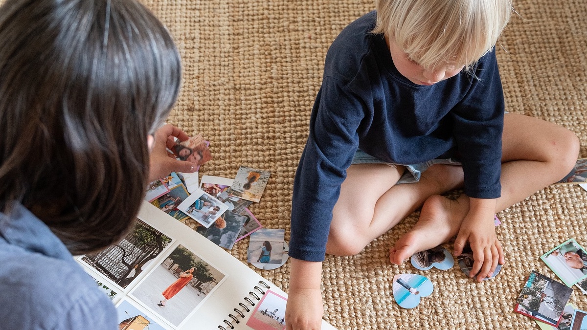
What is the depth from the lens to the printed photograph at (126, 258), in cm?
86.1
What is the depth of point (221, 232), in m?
0.937
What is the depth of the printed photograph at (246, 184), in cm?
99.8
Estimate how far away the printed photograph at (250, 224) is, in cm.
94.8
